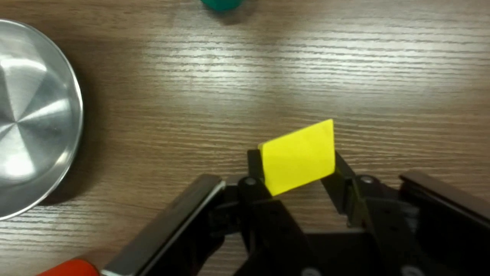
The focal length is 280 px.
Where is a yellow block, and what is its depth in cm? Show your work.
Pixel: (298, 154)
Edge pixels: (263, 171), (334, 145)
Span in pixels = √((334 − 263)² + (171 − 145)²) = 76 px
True span ≈ 3.8 cm
Distance from the camera = focal length × true span ÷ span in pixels = 280 × 3.8 ÷ 76 = 14.0 cm
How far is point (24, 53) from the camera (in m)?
0.21
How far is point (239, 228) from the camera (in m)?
0.12
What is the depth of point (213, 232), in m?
0.10
